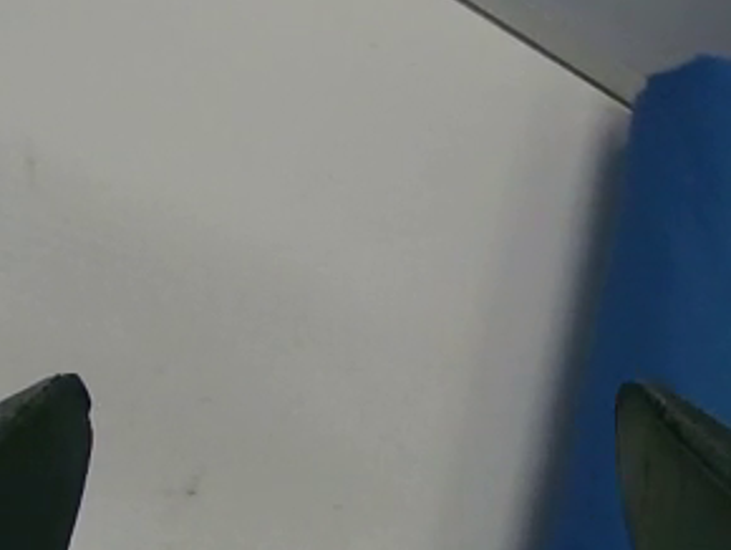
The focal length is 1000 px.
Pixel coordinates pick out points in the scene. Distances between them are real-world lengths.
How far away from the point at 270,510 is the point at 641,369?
0.546ft

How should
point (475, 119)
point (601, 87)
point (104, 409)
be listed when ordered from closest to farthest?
1. point (104, 409)
2. point (475, 119)
3. point (601, 87)

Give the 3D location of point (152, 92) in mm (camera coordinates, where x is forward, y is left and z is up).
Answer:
(407, 87, 74)

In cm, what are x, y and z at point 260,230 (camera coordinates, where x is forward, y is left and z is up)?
(40.9, 4.3, 1.8)

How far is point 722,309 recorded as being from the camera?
432 mm

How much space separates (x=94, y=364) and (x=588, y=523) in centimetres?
19.0

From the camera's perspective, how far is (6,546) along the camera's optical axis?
0.118 m

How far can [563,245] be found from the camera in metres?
0.490

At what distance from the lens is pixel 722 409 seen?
0.413m

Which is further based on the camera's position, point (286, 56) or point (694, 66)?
point (694, 66)

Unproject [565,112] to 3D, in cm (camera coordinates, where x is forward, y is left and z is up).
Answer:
(52.7, -10.7, 8.6)

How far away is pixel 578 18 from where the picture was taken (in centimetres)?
54.9

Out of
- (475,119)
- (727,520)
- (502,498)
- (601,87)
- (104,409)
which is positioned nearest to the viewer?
(727,520)

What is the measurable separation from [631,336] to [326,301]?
0.133 meters

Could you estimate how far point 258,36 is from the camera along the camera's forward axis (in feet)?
1.453

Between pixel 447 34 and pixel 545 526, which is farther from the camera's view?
pixel 447 34

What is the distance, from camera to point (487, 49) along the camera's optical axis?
0.514 metres

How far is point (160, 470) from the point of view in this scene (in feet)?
1.164

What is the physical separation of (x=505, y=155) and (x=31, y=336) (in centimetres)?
24.9

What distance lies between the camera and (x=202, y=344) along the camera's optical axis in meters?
0.379

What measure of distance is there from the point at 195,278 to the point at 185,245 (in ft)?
0.045

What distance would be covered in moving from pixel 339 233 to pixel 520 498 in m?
0.138

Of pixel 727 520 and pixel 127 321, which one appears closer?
pixel 727 520
